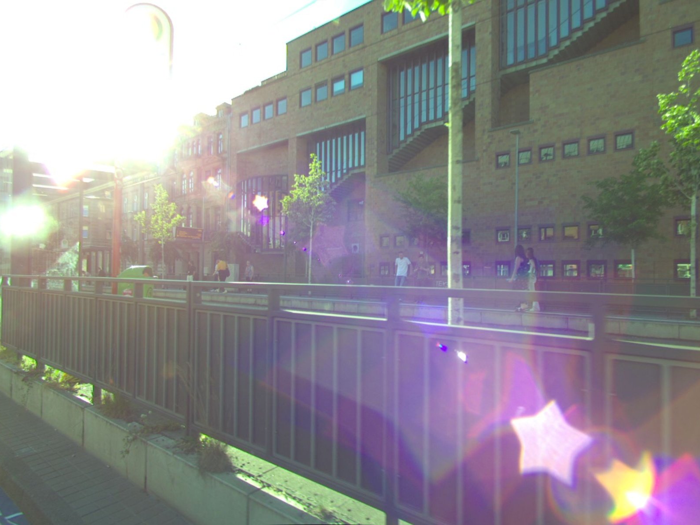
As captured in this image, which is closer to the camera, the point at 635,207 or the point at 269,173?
the point at 635,207

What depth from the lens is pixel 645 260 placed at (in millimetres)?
22244

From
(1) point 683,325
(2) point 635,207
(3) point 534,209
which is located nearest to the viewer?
(1) point 683,325

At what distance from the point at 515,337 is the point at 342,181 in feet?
93.7

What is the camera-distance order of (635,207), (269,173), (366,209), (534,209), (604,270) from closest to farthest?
(635,207)
(604,270)
(534,209)
(366,209)
(269,173)

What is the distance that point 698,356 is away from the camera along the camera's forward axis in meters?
7.03

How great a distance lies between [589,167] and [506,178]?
14.0ft

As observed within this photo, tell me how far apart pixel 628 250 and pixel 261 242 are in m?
26.7

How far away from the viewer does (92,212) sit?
69.0 meters

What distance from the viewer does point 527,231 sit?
91.7 feet

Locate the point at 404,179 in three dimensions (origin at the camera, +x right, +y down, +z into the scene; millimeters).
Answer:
(3706, -5624, 30667)

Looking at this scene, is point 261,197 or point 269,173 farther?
point 269,173

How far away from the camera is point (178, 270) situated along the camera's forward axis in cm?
4845

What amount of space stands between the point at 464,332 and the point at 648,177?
14.7m

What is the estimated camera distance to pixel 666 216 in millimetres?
21778

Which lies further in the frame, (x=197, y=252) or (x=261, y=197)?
(x=197, y=252)

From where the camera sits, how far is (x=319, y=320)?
1160 centimetres

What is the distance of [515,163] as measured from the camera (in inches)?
1028

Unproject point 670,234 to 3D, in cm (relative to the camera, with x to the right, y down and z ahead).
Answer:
(1514, -130, 2162)

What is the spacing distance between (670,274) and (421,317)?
16.0 meters

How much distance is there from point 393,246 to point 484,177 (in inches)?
298

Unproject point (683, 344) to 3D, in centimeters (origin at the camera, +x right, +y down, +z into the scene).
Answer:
(627, 151, 864)

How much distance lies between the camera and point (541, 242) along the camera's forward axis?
25.2 m
